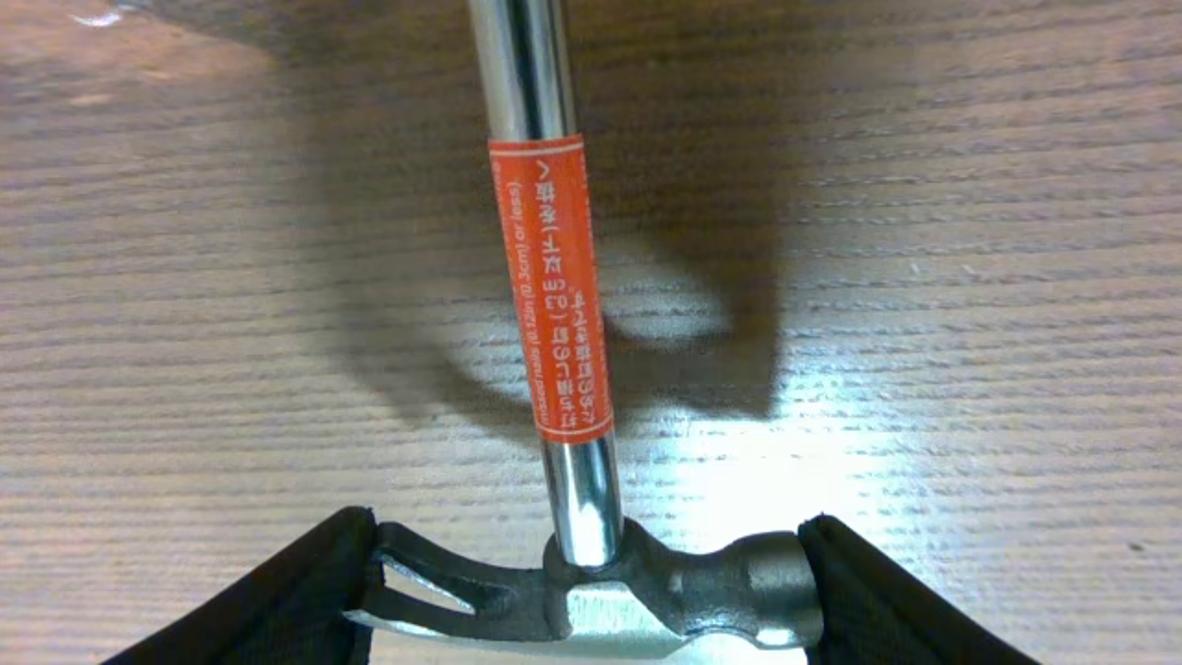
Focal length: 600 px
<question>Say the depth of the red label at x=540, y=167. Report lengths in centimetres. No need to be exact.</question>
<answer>7</answer>
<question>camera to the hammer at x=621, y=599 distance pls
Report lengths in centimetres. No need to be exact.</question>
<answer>8</answer>
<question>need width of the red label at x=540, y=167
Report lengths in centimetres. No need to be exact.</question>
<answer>1</answer>
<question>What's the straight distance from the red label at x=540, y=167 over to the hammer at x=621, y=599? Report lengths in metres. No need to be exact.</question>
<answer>0.06</answer>
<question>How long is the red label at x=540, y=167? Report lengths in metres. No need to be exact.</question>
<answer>0.04</answer>
